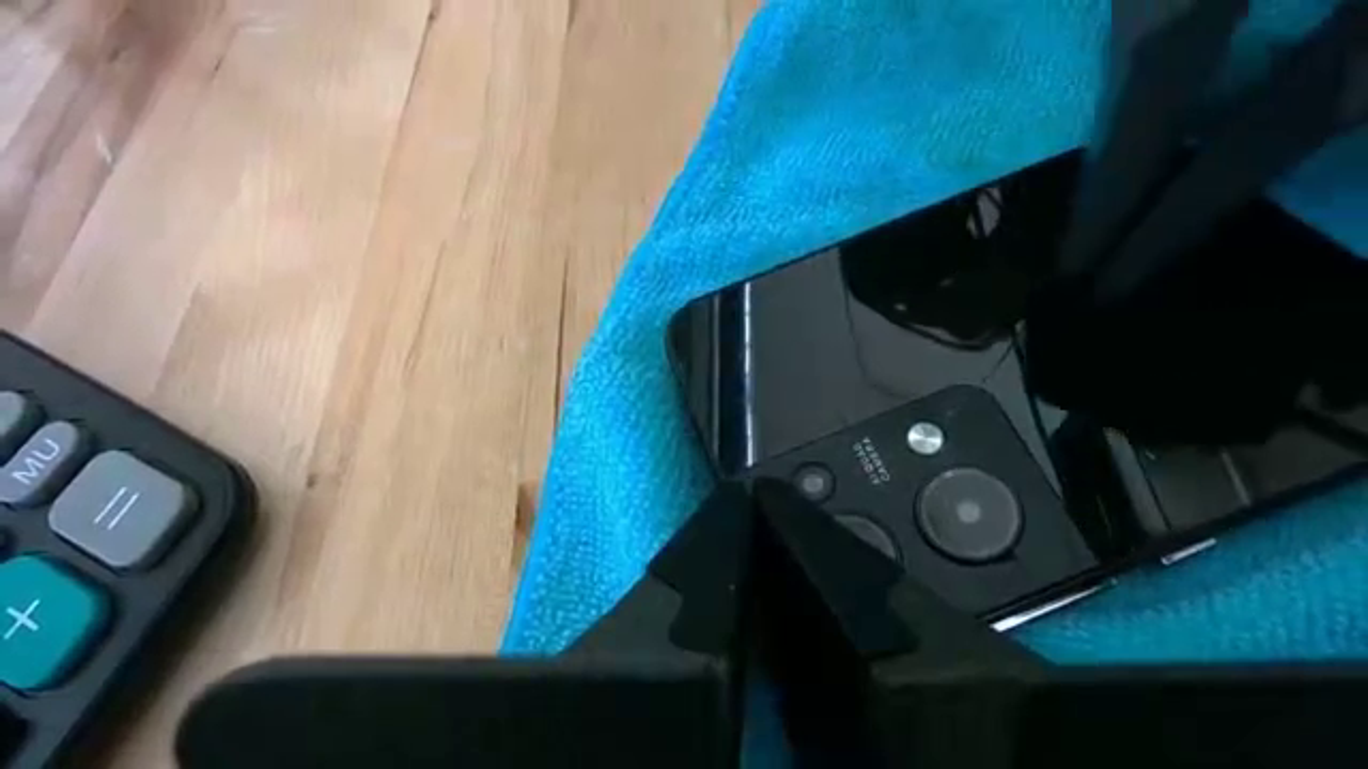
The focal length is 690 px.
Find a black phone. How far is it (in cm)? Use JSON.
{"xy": [847, 362], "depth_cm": 10.9}
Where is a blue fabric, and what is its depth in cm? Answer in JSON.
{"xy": [900, 97], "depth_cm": 13.7}
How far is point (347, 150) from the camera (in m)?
0.17
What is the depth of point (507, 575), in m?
0.12
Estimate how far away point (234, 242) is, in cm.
16.4
